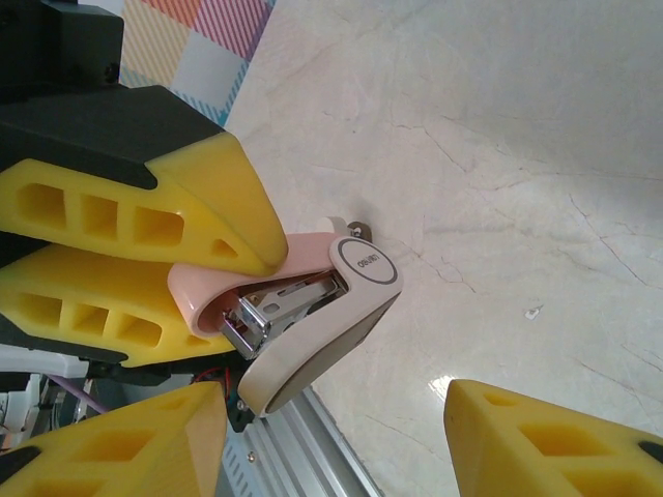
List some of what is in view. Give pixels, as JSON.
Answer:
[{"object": "pink stapler", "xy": [310, 311]}]

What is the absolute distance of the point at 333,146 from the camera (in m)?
0.399

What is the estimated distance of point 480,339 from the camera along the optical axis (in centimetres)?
25.1

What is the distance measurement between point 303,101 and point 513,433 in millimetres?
441

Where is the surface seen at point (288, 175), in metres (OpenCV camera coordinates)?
(-0.042, -0.082, 0.449)

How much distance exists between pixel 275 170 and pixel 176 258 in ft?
1.275

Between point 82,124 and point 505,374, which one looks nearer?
point 82,124

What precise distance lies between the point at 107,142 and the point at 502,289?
8.94 inches

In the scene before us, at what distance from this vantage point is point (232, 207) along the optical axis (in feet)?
0.311

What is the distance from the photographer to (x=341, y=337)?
9.6 cm

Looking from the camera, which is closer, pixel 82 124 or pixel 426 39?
pixel 82 124

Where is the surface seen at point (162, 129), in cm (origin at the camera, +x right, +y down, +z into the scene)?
(-4.0, -2.9, 9.9)

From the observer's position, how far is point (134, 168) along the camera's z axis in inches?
3.23

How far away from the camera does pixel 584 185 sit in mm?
223

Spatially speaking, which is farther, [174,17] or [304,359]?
[174,17]

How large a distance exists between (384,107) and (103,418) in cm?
33.5

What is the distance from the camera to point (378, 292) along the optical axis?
11.4cm

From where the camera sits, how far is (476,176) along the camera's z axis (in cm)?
27.5
